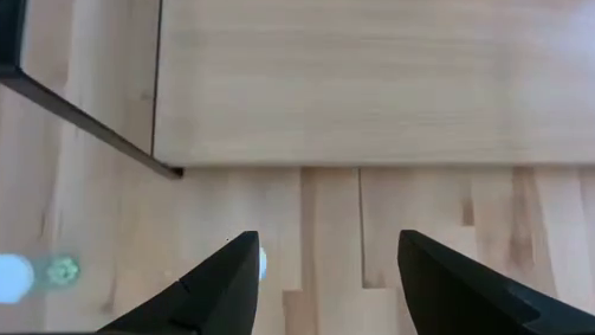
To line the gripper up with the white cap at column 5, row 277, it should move 17 centimetres left and 7 centimetres down.
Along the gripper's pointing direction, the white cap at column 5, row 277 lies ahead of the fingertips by 8 centimetres.
